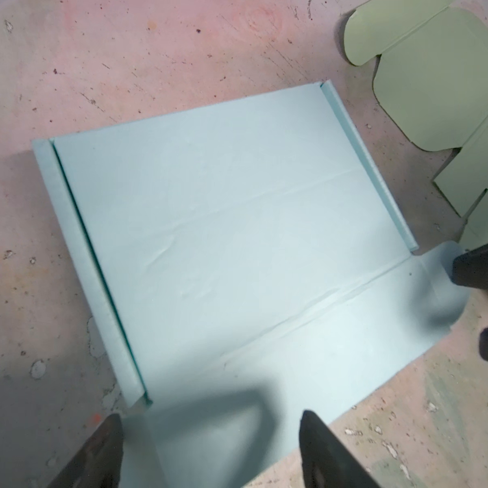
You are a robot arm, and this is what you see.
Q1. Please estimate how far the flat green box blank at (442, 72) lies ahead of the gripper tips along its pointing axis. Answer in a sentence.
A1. Ignoring sideways offset, the flat green box blank at (442, 72) is ahead of the fingertips along the gripper's pointing direction by 241 mm.

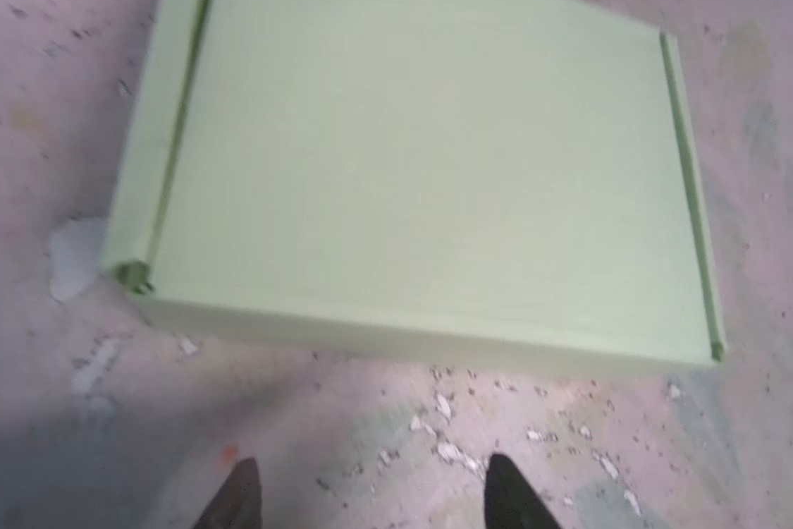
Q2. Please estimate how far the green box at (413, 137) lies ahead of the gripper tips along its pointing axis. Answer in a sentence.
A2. Ignoring sideways offset, the green box at (413, 137) is ahead of the fingertips along the gripper's pointing direction by 51 mm.

